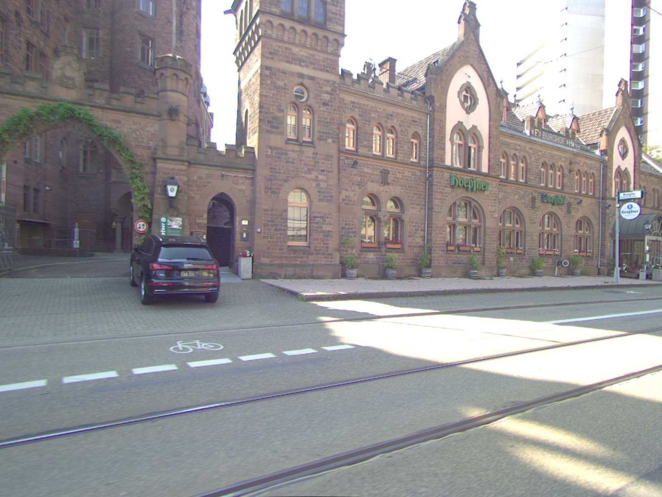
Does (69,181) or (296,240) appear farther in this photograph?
(69,181)

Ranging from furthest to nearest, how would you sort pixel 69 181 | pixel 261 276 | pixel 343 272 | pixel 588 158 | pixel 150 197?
pixel 588 158 → pixel 69 181 → pixel 343 272 → pixel 261 276 → pixel 150 197

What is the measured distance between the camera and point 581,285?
814 inches

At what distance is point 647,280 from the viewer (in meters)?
24.9

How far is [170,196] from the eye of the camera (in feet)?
45.6

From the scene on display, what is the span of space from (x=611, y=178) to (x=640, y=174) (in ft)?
18.0

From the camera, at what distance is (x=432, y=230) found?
66.0ft

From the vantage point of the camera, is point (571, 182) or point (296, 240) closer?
point (296, 240)

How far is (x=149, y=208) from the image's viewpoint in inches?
550

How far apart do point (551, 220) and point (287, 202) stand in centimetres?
1962

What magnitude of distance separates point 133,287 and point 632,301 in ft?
55.7

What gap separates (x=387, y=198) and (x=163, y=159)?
11557mm

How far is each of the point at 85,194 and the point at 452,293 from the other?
24472 mm

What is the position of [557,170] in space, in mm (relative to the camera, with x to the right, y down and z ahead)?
(14749, -4884, 27289)

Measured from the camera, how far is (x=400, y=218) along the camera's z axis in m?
19.6

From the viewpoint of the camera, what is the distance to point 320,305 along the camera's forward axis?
1086 cm

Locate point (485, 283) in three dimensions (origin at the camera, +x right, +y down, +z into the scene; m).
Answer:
(6.30, 1.38, 16.91)

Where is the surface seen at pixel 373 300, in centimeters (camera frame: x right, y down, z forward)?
(126, 148, 1208)

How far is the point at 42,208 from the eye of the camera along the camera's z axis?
23803mm

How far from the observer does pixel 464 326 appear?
843 cm

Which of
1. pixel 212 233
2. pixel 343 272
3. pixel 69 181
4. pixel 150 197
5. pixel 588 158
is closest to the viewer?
pixel 150 197

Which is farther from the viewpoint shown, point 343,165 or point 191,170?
point 343,165

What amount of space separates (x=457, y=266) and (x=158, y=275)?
51.5ft
